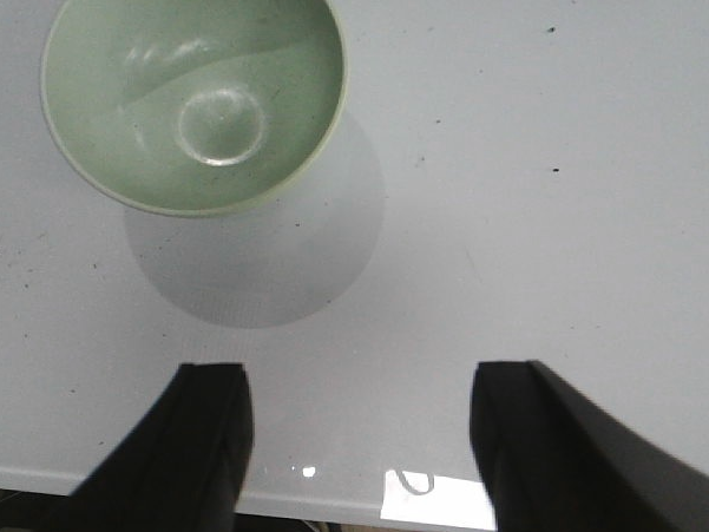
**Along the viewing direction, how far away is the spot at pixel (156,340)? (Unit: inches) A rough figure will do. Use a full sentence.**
Relative to the camera, the spot at pixel (156,340) sits at a depth of 12 inches.

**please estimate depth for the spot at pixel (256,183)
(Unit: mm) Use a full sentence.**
The camera sees the spot at pixel (256,183) at a depth of 300 millimetres.

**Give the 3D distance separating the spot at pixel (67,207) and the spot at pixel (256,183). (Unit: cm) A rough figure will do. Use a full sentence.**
As the crow flies, the spot at pixel (67,207) to the spot at pixel (256,183) is 10 centimetres.

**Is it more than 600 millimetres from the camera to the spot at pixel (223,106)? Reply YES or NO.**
NO.

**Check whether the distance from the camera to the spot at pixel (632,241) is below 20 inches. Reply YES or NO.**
YES.

